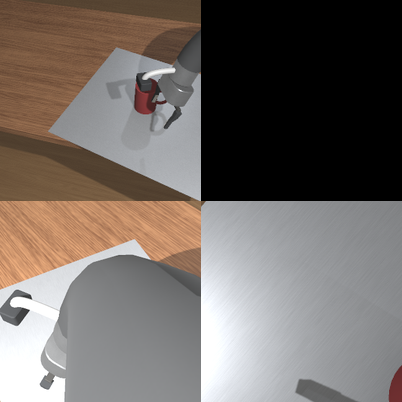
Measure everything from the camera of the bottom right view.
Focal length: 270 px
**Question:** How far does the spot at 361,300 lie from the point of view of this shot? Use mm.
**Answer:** 205

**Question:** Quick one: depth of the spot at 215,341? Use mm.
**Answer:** 197

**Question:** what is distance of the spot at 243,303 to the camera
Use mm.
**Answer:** 201

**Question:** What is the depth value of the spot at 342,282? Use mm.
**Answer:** 205

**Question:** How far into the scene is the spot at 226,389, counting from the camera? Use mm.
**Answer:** 194

